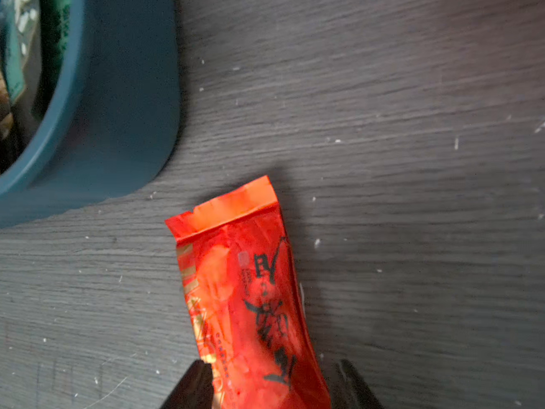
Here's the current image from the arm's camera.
[request] Move the end effector until it points at the shallow teal plastic storage box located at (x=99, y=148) — how far in each direction, sideways and vertical?
A: 7 cm to the left; 6 cm down
B: 7 cm to the right; 6 cm down
C: 7 cm to the left; 6 cm up
D: 7 cm to the right; 6 cm up
[reply] C
[request] Which way must you shift to be aligned with the red tea bag located at (x=233, y=248): left or right?
A: right
B: left
[reply] B
[request] Estimate the vertical offset, in the tool frame, from the end-effector axis to the red tea bag located at (x=233, y=248).
A: 2 cm up
B: 2 cm down
[reply] A
